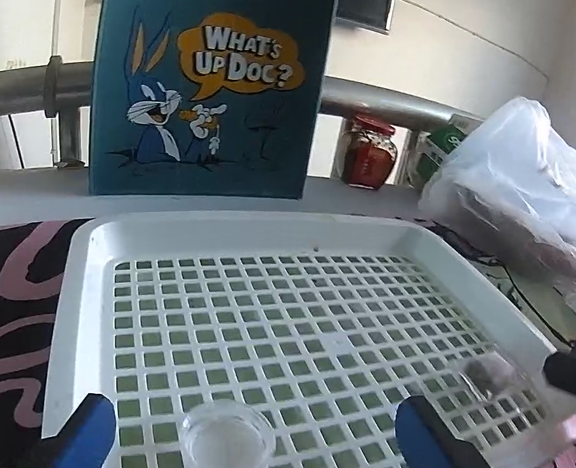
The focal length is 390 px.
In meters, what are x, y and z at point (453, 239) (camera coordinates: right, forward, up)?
(0.206, 0.456, -0.001)

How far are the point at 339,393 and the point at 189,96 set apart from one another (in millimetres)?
338

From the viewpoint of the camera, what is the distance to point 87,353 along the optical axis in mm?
163

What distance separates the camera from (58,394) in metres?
0.128

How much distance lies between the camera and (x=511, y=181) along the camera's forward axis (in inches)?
17.73

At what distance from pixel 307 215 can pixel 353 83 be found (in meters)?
0.333

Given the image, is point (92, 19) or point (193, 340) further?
point (92, 19)

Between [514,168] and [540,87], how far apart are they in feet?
7.349

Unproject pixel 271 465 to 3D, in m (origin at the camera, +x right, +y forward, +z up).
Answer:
(-0.005, 0.148, -0.100)

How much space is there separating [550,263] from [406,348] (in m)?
0.287

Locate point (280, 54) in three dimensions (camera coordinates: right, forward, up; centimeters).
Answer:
(-0.4, 40.7, 20.4)

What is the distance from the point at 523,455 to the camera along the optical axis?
0.141 meters

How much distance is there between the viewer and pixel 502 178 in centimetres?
45.9

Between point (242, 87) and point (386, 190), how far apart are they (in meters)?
0.281

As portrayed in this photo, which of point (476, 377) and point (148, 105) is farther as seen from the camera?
point (148, 105)

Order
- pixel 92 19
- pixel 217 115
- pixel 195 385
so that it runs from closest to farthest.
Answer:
pixel 195 385 < pixel 217 115 < pixel 92 19

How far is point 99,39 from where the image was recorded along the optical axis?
1.056ft

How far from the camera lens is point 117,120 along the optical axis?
0.371m

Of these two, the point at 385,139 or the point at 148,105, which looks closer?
the point at 148,105

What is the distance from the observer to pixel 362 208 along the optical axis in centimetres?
49.3

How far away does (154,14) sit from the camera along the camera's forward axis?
1.123 ft

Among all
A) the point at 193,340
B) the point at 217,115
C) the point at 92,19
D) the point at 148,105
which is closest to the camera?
the point at 193,340

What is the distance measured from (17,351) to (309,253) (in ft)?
0.762
